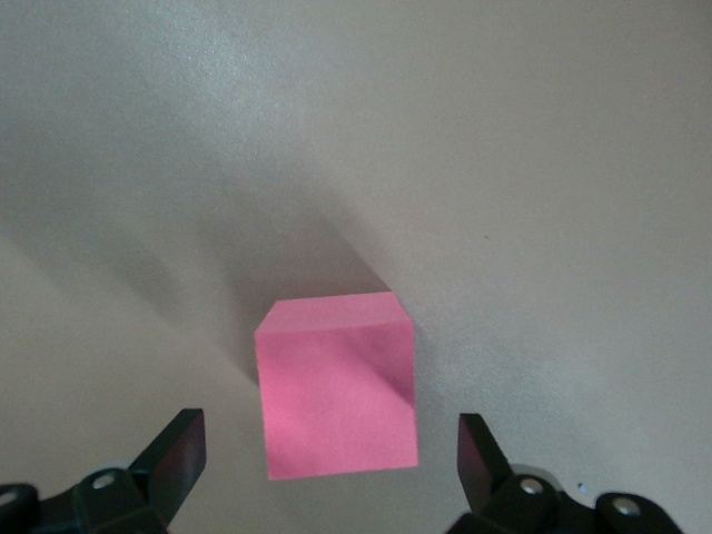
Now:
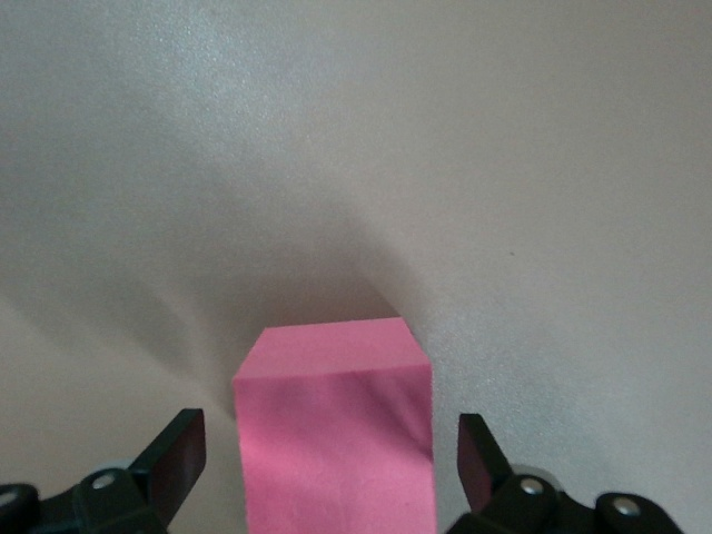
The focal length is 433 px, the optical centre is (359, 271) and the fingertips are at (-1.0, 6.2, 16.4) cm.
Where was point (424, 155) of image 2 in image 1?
[411, 153]
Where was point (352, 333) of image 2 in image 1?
[350, 302]
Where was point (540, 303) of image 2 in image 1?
[511, 279]
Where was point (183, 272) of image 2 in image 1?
[205, 252]
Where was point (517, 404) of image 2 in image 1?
[492, 367]
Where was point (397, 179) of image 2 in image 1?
[388, 174]
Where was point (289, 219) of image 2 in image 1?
[297, 208]
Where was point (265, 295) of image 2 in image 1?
[276, 272]
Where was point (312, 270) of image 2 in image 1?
[316, 251]
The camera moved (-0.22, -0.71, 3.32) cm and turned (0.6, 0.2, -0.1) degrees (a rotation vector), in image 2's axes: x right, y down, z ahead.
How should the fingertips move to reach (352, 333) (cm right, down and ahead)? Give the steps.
In image 1: (350, 302)
Lens distortion: small
Without the rotation = (350, 302) rotated by (-0.6, -0.2, 0.1) degrees = (348, 307)
Disparity in y = 307 - 333 = -26 px
Pixels from centre = 307 - 271 = 36 px
Depth = (focal length * move down - pixels from centre * move ahead) / disparity = (433 * (-0.71) - 36 * 3.32) / (-26) = (-307.43 - 119.52) / (-26) = -426.95 / (-26) = 16.4 cm
Right of the camera = (x - centre x) * depth / focal length = (352 - 359) * 16.4 / 433 = -0.3 cm
Down from the camera = (y - centre y) * depth / focal length = (333 - 271) * 16.4 / 433 = 2.3 cm
Offset = (right, down, depth) - fingertips = (-0.3, 2.3, 16.4) - (-1.0, 6.2, 16.4) = (0.7, -3.9, 0.0) cm
Would closing now pinch that exact spot? no
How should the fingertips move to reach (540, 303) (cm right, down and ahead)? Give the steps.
In image 1: (511, 279)
Lens distortion: small
Without the rotation = (511, 279) rotated by (-0.6, -0.2, 0.1) degrees = (509, 284)
Disparity in x = 509 - 540 = -31 px
Pixels from centre = 509 - 359 = 150 px
Depth = (focal length * move right - pixels from centre * move ahead) / disparity = (433 * (-0.22) - 150 * 3.32) / (-31) = (-95.26 - 498) / (-31) = -593.26 / (-31) = 19.1 cm
Right of the camera = (x - centre x) * depth / focal length = (540 - 359) * 19.1 / 433 = 8.0 cm
Down from the camera = (y - centre y) * depth / focal length = (303 - 271) * 19.1 / 433 = 1.4 cm
Offset = (right, down, depth) - fingertips = (8.0, 1.4, 19.1) - (-1.0, 6.2, 16.4) = (9.0, -4.8, 2.7) cm
Would closing now pinch that exact spot? no
